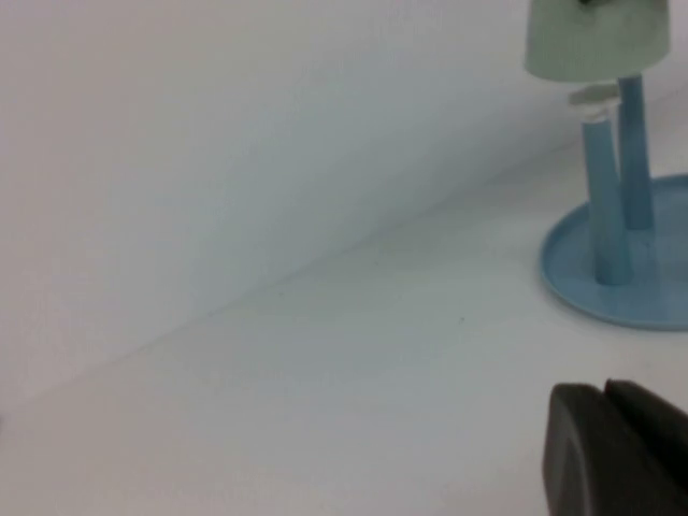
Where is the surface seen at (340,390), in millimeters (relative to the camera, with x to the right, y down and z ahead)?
(-4, 81, 417)

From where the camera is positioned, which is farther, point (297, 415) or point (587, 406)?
point (297, 415)

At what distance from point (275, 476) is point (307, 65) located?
0.30 m

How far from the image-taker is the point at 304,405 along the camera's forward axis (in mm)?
415

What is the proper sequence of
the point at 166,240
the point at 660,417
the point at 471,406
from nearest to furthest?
1. the point at 660,417
2. the point at 471,406
3. the point at 166,240

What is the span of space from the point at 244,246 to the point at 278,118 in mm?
107

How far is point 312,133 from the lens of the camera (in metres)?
0.53

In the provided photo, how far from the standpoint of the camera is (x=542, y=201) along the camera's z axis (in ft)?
1.78

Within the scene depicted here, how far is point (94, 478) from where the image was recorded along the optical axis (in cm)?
41.6

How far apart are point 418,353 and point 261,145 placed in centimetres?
20.8

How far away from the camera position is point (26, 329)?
49.5cm

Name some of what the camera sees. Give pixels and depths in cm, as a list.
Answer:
- cup (593, 41): 36.3 cm

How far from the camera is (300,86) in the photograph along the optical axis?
0.51 m

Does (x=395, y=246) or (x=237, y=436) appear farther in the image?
(x=395, y=246)

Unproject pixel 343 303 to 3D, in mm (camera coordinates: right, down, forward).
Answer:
(-2, 30, 500)

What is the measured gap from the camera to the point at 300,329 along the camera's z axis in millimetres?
488

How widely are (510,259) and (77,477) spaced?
33.1 centimetres

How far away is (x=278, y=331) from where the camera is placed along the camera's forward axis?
1.619 ft
